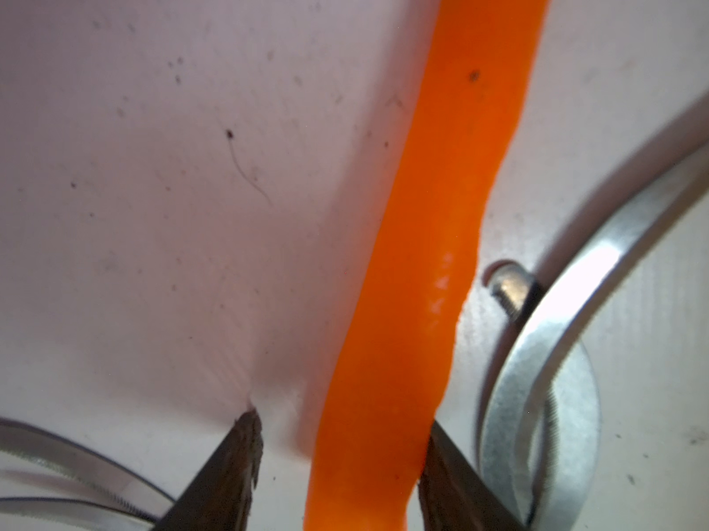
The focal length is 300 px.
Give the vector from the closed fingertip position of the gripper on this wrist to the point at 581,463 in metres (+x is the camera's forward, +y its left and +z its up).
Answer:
(0.007, -0.080, -0.010)

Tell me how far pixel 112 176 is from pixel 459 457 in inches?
4.02

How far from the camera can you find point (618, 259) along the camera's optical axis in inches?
2.85

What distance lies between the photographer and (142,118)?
2.27 inches

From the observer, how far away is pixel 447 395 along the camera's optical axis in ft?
0.30

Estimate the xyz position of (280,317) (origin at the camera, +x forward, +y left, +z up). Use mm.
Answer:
(78, 20, -13)

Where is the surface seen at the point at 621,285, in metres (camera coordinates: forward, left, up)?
(0.078, -0.064, -0.004)

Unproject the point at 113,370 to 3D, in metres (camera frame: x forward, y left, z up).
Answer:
(0.084, 0.073, -0.030)

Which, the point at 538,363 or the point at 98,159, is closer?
the point at 98,159

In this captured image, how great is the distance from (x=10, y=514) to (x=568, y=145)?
0.738 ft

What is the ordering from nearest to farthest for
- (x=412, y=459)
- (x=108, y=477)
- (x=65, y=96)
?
(x=65, y=96) → (x=412, y=459) → (x=108, y=477)

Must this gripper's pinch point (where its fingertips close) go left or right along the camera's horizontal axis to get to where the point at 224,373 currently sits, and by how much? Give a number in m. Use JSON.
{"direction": "left", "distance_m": 0.031}

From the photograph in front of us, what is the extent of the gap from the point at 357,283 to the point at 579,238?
2.03 inches

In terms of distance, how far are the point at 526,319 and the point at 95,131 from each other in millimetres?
108

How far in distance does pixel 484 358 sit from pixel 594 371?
1.24 inches

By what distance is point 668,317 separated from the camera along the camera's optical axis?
0.269 ft

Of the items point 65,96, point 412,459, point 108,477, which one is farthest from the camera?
point 108,477

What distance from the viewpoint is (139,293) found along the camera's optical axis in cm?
7.4

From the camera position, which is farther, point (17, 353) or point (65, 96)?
point (17, 353)

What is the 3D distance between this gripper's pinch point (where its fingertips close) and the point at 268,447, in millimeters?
24

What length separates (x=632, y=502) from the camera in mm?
114

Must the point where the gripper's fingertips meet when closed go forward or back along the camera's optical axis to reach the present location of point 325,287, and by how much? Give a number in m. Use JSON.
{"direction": "back", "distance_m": 0.021}

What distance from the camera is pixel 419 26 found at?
0.177ft

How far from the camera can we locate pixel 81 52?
0.172ft

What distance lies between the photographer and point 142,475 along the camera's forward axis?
10.5 centimetres

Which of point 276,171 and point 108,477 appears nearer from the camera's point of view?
point 276,171

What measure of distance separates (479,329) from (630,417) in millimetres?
59
